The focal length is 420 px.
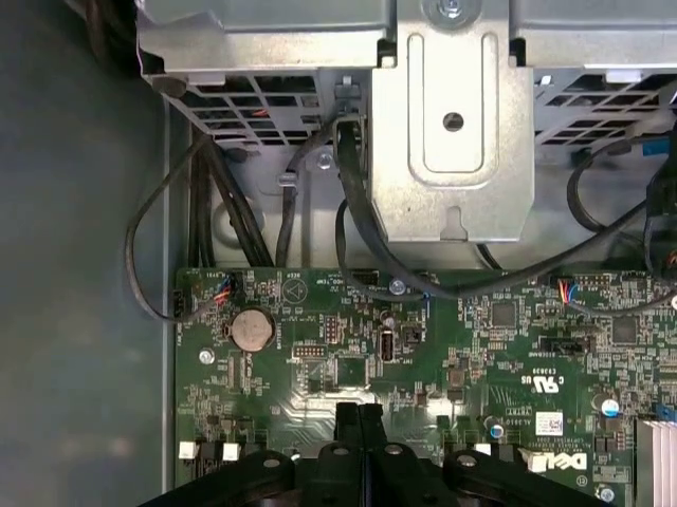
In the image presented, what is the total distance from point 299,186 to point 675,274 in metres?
0.186

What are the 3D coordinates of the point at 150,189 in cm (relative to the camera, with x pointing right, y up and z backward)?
(-8.3, 3.1, -18.8)

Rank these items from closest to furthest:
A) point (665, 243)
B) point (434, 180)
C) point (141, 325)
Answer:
point (434, 180) < point (141, 325) < point (665, 243)

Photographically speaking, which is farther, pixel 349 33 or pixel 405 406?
pixel 405 406

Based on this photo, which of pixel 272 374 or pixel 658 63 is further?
pixel 272 374

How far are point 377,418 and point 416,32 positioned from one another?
123 millimetres

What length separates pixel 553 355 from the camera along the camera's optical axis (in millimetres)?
203

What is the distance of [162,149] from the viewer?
0.200 metres

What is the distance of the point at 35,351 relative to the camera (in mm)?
117

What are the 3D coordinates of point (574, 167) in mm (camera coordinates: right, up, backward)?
(125, 48, -218)

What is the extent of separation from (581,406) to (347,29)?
0.649ft

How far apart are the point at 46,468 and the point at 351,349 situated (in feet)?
0.416

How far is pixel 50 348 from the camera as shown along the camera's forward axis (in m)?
0.124

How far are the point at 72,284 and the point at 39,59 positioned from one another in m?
0.067

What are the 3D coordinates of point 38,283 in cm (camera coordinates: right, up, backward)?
(-8.5, -0.7, -11.9)

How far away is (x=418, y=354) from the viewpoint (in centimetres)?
20.5

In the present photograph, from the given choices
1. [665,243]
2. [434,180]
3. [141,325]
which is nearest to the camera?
[434,180]

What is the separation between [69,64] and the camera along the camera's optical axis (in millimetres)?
132

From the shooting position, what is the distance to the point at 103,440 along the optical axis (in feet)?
0.504

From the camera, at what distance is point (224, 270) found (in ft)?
0.685

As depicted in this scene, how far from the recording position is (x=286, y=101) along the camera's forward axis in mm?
157

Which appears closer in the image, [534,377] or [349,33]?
[349,33]

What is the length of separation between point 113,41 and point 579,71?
0.153 m
